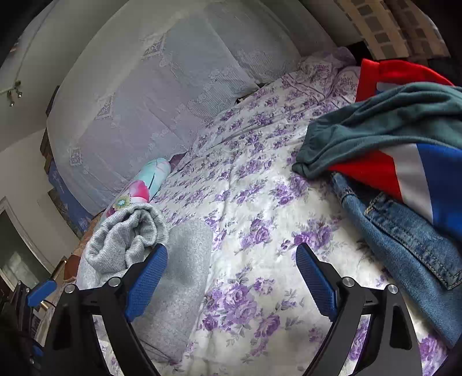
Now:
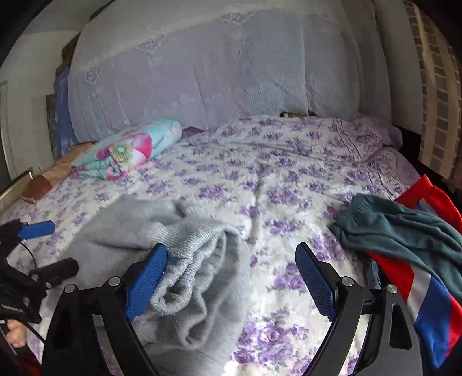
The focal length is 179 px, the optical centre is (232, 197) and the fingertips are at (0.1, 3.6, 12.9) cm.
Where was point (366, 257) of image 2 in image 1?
[329, 175]
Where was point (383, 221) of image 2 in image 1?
[338, 130]
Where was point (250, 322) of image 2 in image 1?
[215, 287]
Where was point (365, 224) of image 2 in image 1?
[322, 144]
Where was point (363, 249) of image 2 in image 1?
[322, 168]
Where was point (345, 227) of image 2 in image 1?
[304, 160]
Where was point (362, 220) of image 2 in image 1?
[318, 142]
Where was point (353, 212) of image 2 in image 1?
[309, 142]
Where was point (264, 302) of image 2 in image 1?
[230, 266]
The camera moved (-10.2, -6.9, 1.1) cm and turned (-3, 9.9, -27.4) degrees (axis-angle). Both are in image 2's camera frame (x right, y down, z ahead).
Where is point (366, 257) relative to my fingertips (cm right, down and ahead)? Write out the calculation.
In image 1: (329, 175)
Lens distortion: too large to triangulate
Estimated depth ≈ 18.2 cm
Right of the camera ≈ 18.5 cm
Down from the camera ≈ 8.3 cm
From the fingertips = (right, down, depth) - fingertips = (18.5, 8.3, 18.2) - (0.1, 3.6, 12.9) = (18.4, 4.7, 5.3) cm
Between the fingers? no
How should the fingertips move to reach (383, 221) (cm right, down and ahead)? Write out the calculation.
In image 1: (338, 130)
Lens distortion: too large to triangulate
Estimated depth ≈ 19.8 cm
Right of the camera ≈ 23.2 cm
Down from the camera ≈ 3.8 cm
From the fingertips = (right, down, depth) - fingertips = (23.2, 3.8, 19.8) - (0.1, 3.6, 12.9) = (23.1, 0.2, 6.9) cm
Between the fingers? no
